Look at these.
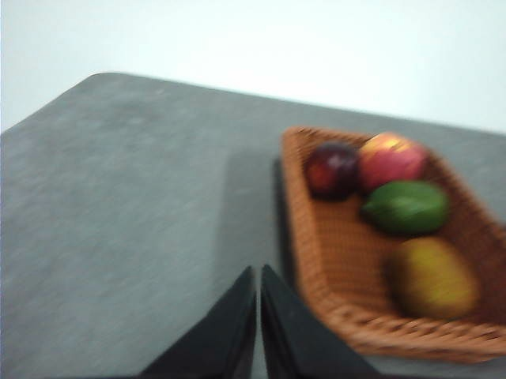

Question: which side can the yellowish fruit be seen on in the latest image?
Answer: right

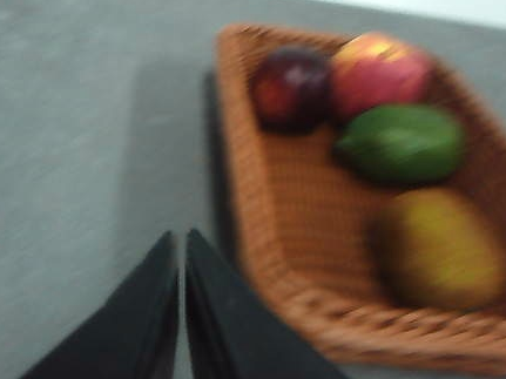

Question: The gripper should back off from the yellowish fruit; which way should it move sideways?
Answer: left

